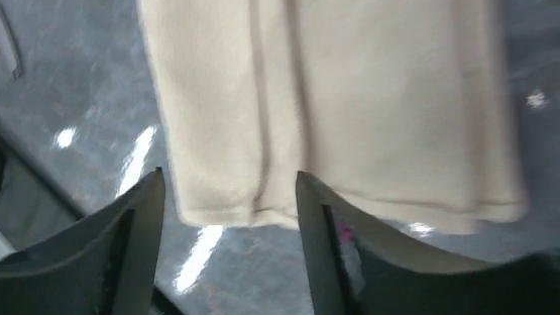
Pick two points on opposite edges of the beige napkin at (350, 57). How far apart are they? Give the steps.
True size ≈ 17.1 cm
Edges: (149, 57), (501, 57)
Apparent size = 501 - 149 = 352 px
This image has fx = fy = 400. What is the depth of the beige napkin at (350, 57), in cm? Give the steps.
Depth = focal length × true size / apparent size = 400 × 17.1 / 352 = 19.4 cm
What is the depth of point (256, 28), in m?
0.19
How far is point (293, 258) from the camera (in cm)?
22.6
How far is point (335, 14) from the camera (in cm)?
18.0
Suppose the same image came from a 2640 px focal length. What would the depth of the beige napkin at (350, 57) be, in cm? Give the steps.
Depth = focal length × true size / apparent size = 2640 × 17.1 / 352 = 128.3 cm
